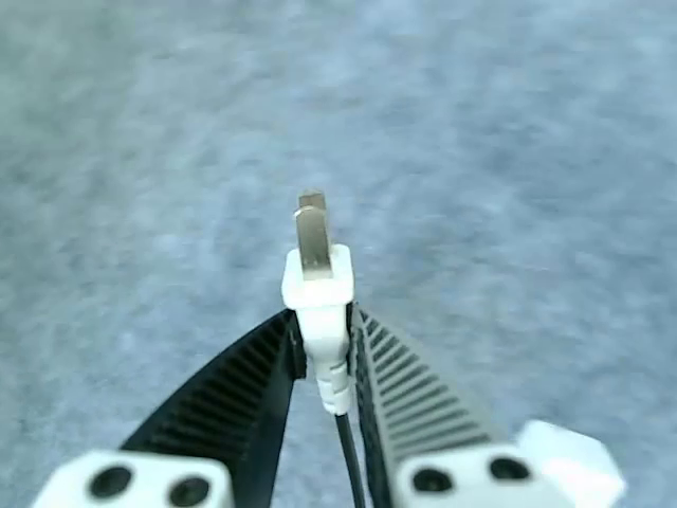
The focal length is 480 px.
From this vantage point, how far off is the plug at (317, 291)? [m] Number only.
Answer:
0.107
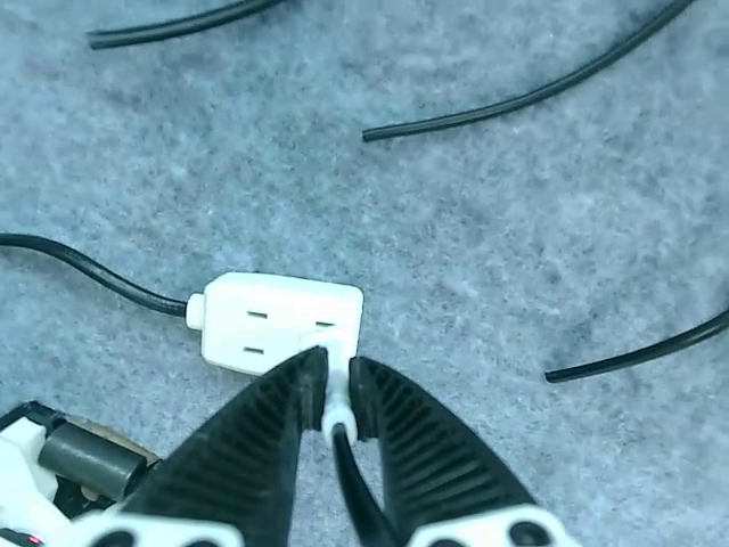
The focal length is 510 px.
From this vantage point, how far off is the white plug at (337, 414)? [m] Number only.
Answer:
0.115
